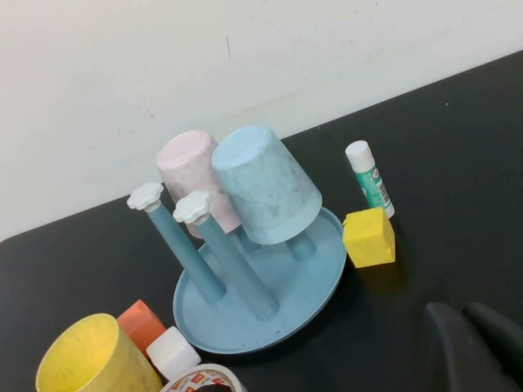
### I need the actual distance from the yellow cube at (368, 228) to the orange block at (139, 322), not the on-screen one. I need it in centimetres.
19 centimetres

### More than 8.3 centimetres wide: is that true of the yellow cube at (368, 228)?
no

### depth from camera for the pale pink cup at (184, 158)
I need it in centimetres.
37 centimetres

